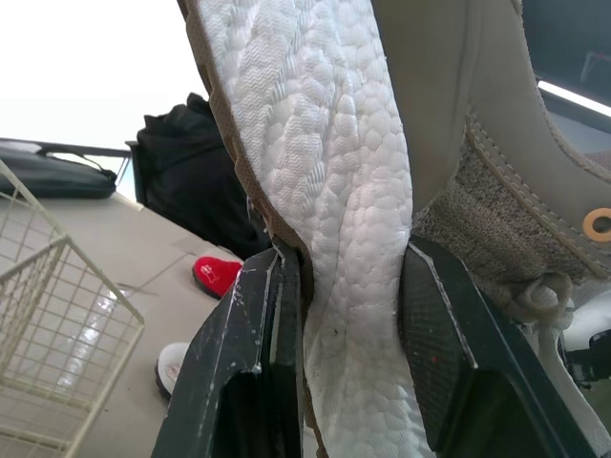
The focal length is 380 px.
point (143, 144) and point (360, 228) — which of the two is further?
point (143, 144)

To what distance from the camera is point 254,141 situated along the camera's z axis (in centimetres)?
8.0

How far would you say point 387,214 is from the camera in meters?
0.08

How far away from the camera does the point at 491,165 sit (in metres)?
0.09

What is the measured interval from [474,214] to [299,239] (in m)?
0.05

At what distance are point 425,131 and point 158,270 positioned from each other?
547 mm

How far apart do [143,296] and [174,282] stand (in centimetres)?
7.2

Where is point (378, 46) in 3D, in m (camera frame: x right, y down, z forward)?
(0.015, -0.040, 0.083)

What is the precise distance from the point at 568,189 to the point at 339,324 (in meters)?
0.07

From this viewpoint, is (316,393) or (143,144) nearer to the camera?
(316,393)

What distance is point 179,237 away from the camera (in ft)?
2.35

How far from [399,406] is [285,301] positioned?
0.05 metres

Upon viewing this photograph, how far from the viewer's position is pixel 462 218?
98 mm

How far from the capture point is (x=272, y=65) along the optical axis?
7.8cm

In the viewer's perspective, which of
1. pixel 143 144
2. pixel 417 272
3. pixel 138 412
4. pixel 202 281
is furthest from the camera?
pixel 143 144

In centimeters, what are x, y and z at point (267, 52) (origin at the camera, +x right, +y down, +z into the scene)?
(-0.8, -3.6, 7.8)

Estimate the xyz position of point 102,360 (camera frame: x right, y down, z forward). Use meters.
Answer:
(-0.194, 0.124, 0.352)

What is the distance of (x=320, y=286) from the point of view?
3.38 inches

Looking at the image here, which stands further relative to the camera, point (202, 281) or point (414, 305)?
point (202, 281)

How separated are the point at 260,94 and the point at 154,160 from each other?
2.916ft

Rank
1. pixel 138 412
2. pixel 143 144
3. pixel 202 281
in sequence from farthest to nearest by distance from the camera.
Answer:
pixel 143 144, pixel 202 281, pixel 138 412

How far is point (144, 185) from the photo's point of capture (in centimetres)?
89.8

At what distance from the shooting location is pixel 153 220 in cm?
72.2
